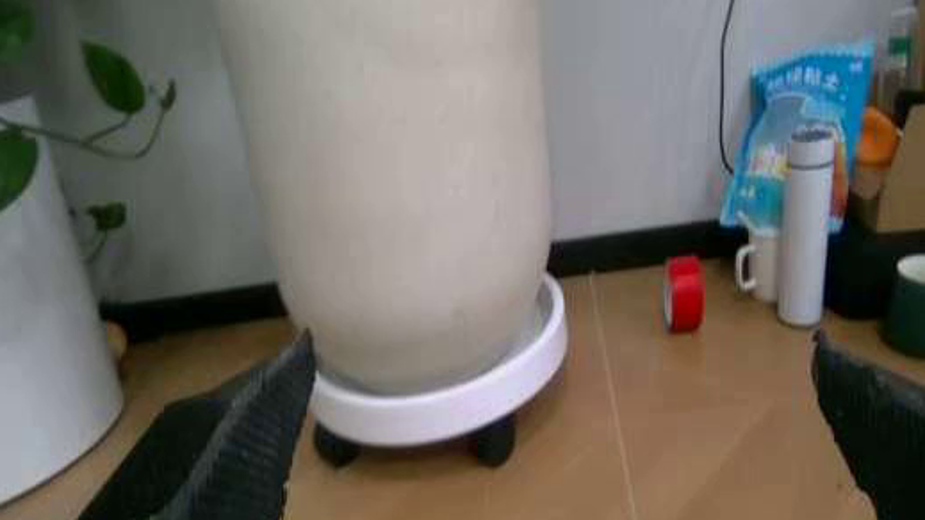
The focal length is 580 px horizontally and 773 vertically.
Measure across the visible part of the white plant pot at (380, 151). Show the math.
Actual size ≈ 35.4 cm
Edge pixels: (250, 159), (544, 142)
Size in pixels = √((544 − 250)² + (159 − 142)²) = 294 px
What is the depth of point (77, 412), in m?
0.946
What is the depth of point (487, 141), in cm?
64.8
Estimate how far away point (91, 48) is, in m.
0.760
